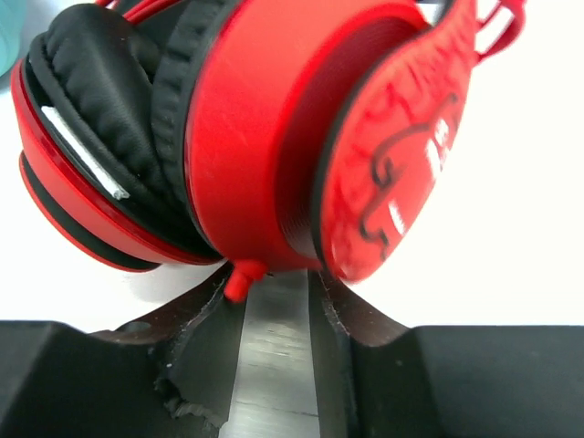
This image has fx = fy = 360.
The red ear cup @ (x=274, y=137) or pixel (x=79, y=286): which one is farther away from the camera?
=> Pixel (x=79, y=286).
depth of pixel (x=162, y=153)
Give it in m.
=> 0.085 m.
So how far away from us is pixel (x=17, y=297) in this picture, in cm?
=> 14.9 cm.
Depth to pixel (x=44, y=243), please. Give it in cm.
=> 15.8 cm.
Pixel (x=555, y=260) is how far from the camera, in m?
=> 0.161 m.
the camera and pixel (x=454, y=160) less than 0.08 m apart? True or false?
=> False.
